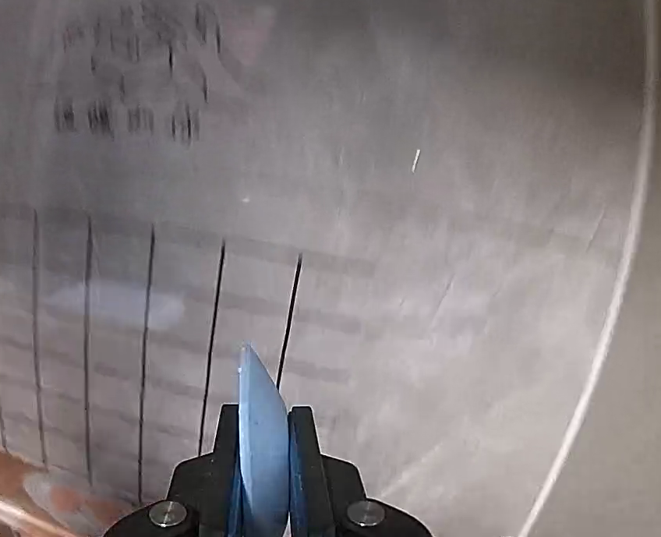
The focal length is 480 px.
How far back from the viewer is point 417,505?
274 mm

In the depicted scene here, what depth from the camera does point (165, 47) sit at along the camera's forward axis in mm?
228

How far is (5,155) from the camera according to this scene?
24.3 centimetres

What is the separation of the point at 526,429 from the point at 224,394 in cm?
18.2

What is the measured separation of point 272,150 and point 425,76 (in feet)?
0.28

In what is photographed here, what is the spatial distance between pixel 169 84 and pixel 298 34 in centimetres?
7.3

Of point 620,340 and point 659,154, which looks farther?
point 620,340

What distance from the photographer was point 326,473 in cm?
9.2

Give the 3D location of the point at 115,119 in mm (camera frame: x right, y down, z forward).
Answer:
(-116, -84, 237)

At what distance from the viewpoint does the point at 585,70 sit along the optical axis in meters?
0.22

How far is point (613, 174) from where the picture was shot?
0.23m

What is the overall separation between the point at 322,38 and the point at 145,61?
9.6 centimetres

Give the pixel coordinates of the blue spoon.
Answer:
(260, 436)

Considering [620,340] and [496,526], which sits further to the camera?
[496,526]

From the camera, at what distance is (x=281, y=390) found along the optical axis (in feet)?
0.86

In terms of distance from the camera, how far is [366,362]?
0.843ft

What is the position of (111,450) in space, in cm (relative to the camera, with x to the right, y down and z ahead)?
(-14.4, 12.2, 28.0)

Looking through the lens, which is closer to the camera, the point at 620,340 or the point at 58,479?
the point at 620,340
